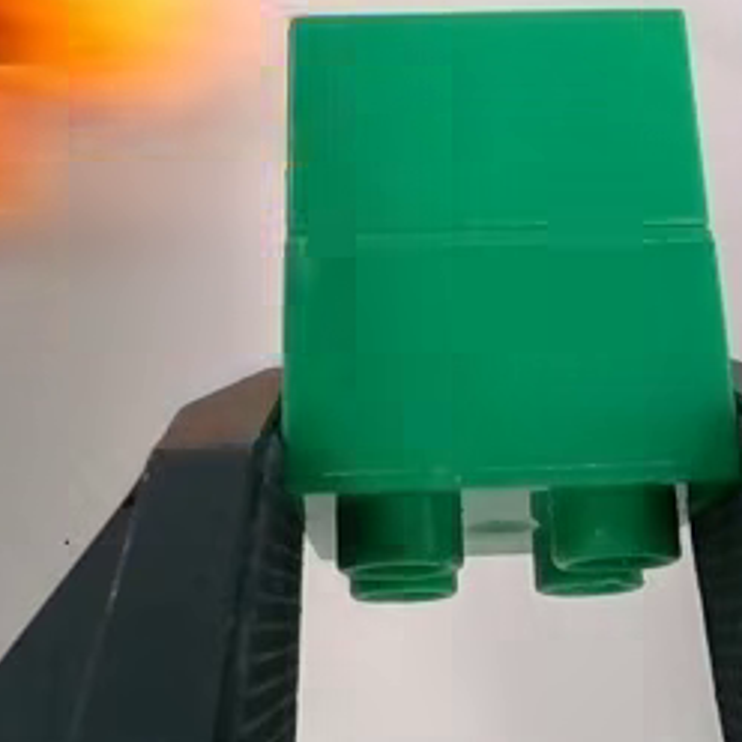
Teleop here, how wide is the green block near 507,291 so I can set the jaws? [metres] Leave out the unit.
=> 0.032
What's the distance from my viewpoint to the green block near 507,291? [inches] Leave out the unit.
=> 3.4
